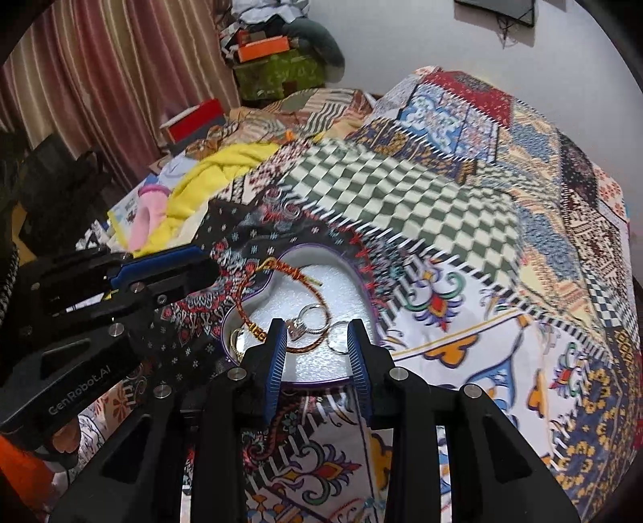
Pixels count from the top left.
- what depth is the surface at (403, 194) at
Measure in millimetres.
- 217 mm, roughly.
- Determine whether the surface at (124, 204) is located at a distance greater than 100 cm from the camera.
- no
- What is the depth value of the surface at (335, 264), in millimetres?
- That's 174 mm.
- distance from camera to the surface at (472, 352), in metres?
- It's 0.138 m away.
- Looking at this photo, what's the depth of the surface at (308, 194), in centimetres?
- The surface at (308, 194) sits about 24.0 cm away.
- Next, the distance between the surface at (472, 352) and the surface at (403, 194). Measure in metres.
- approx 0.152 m
